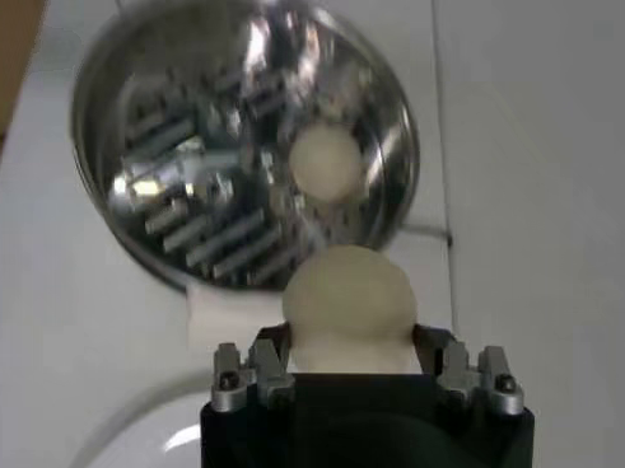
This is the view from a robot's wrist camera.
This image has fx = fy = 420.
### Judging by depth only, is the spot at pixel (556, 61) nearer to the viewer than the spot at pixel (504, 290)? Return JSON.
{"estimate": false}

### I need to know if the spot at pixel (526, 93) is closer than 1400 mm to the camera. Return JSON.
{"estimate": true}

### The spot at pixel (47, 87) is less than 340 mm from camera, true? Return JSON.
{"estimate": false}

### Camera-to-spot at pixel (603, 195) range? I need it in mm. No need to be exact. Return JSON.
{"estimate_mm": 672}

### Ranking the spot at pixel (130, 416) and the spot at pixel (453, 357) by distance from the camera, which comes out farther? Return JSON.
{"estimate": "spot at pixel (130, 416)"}

